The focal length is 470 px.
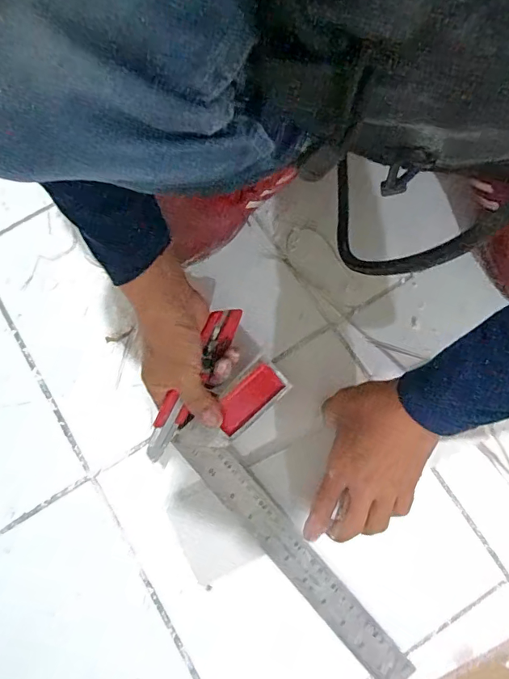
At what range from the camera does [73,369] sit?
513mm

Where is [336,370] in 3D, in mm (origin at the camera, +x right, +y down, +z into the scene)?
(89, 34, 505)

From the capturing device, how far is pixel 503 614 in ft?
1.455

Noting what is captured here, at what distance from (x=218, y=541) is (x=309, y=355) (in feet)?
0.695

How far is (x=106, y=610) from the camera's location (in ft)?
1.495

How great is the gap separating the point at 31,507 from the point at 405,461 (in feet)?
1.235

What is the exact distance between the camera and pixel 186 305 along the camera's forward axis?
415 millimetres

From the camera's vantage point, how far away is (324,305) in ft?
1.721

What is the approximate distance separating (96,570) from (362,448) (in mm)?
293

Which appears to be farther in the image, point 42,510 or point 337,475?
point 42,510

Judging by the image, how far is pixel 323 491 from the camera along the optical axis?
42.0 cm

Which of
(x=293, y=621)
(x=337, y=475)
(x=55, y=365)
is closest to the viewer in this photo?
(x=337, y=475)

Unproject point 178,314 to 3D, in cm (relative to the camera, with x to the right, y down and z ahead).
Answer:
(-6.7, -2.2, 40.8)

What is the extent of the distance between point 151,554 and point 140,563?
0.014 meters

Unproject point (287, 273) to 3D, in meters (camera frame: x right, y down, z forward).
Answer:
(0.037, -0.075, 0.535)

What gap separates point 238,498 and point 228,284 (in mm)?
231

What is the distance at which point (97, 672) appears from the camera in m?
0.441

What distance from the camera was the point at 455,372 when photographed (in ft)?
1.145

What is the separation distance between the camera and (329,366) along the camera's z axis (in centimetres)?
50.8

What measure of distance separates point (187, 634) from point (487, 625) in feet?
0.932

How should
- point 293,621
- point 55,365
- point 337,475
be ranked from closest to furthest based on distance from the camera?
point 337,475, point 293,621, point 55,365

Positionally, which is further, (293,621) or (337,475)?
(293,621)

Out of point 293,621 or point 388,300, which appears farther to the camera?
point 388,300
